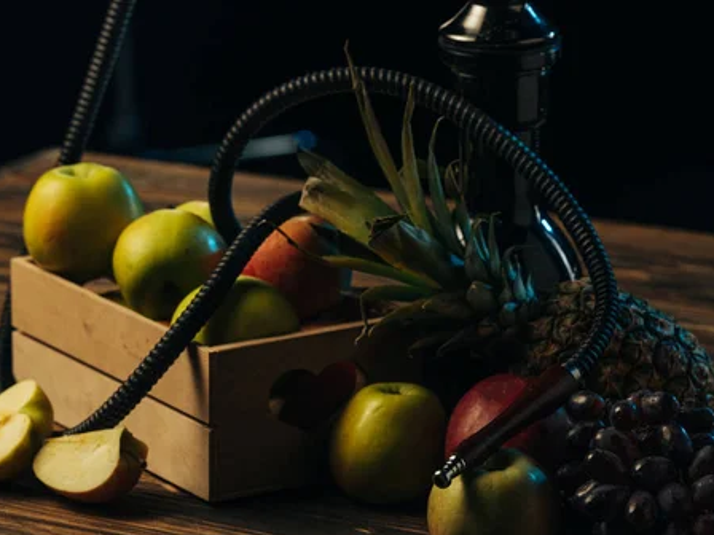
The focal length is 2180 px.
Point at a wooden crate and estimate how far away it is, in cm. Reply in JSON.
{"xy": [188, 397], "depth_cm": 141.2}
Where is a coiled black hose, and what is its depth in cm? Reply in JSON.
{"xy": [284, 210], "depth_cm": 144.2}
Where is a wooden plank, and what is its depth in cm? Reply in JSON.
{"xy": [144, 421], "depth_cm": 146.2}
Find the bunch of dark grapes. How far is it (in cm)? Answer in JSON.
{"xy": [654, 478], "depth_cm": 127.1}
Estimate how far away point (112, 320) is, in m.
1.473
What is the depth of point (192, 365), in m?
1.401
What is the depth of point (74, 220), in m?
1.530
